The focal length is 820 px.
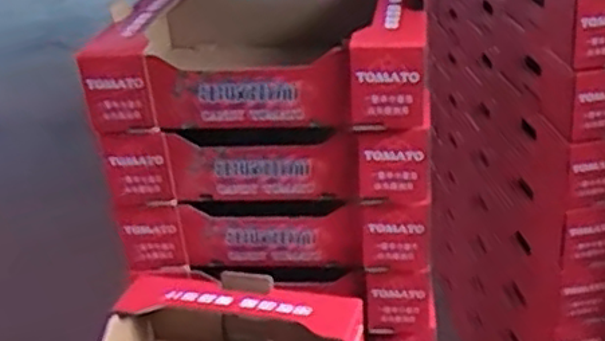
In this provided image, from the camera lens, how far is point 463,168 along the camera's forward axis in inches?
73.82

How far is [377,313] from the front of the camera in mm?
1077

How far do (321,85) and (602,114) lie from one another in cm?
42.1

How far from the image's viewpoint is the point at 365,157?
965 mm

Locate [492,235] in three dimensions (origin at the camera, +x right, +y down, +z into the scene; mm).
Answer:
(363, 124, 1548)

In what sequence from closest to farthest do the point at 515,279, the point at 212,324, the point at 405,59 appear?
the point at 405,59, the point at 212,324, the point at 515,279

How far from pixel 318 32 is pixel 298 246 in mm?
339

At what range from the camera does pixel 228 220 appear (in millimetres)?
1043

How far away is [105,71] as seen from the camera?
944 millimetres

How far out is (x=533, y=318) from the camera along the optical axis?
1322mm

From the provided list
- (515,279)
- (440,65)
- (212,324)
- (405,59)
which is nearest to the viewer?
(405,59)

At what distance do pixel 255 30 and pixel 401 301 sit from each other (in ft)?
1.45

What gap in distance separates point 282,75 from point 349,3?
0.28m

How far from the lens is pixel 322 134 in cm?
96.0

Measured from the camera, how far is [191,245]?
1.07 metres

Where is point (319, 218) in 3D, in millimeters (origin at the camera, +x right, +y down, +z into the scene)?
(22, 59, 1017)

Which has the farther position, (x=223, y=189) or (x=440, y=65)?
(x=440, y=65)

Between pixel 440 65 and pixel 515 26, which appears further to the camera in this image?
pixel 440 65

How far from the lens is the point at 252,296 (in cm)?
100.5

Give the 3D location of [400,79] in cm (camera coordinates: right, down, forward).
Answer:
(10.9, -10.0, 90.1)

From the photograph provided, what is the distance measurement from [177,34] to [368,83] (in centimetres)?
36.5

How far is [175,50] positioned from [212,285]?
357 millimetres

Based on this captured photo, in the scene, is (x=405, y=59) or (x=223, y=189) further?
(x=223, y=189)
